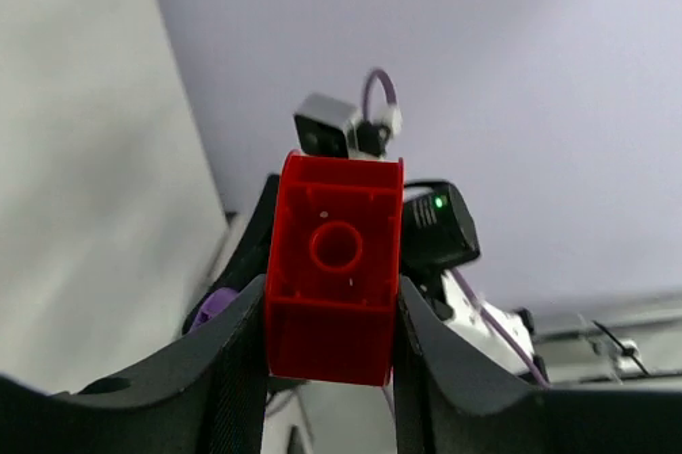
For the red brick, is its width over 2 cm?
Yes
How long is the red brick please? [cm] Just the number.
5.6
